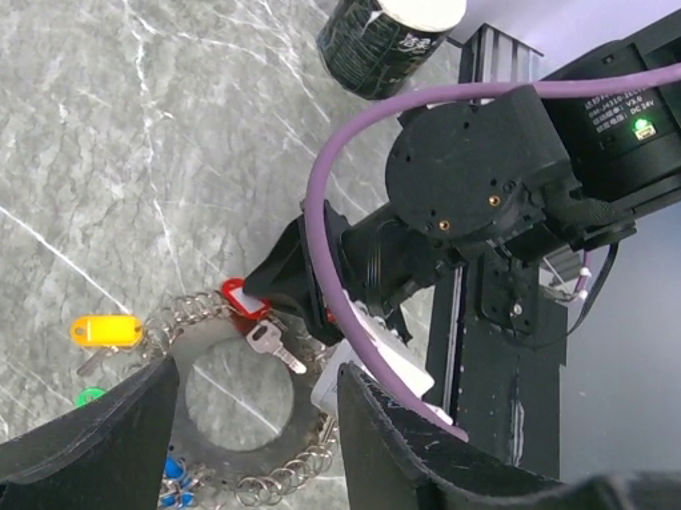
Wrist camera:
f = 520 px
Q: Numbering them 1 and 2 from the right in this photo, which gets number 1, the silver metal key at x=264, y=338 or the yellow key at x=92, y=329?
A: the silver metal key
Q: Would pulling the yellow key at x=92, y=329 to the right bring it closer to the centre of the photo?
A: yes
